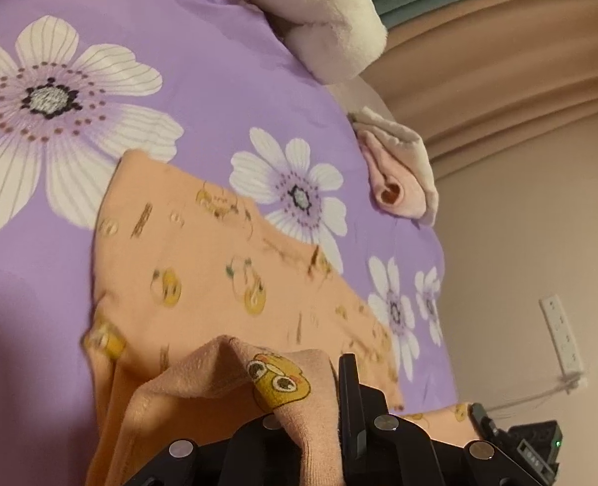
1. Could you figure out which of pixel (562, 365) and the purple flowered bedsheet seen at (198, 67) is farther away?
pixel (562, 365)
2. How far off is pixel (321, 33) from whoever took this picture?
40.1cm
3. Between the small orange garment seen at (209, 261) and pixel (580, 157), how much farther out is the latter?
85.4cm
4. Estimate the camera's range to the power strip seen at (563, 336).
82.7cm
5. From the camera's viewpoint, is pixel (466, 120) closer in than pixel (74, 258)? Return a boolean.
false
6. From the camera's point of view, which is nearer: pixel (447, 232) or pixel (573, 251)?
pixel (573, 251)
